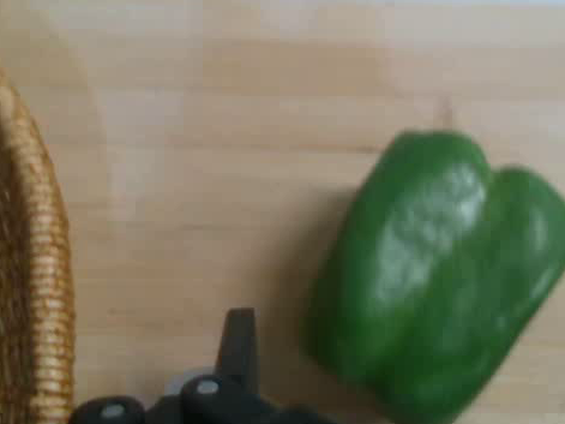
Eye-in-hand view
Operator: How far back from the lens is the spot at x=463, y=67?
Robot: approximately 30.2 centimeters
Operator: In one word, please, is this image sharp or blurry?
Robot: Blurry
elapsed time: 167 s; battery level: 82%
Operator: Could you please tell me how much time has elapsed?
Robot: The elapsed time is 167 seconds.
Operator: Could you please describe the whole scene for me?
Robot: A green bell pepper lies on a light wooden surface with visible grain. The curved rim of a brown woven basket shows along the left edge, and part of a black gripper is visible at the bottom.
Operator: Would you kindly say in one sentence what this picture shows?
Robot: The picture shows a green bell pepper on a light wooden surface, beside the edge of a woven basket and above part of a black gripper.
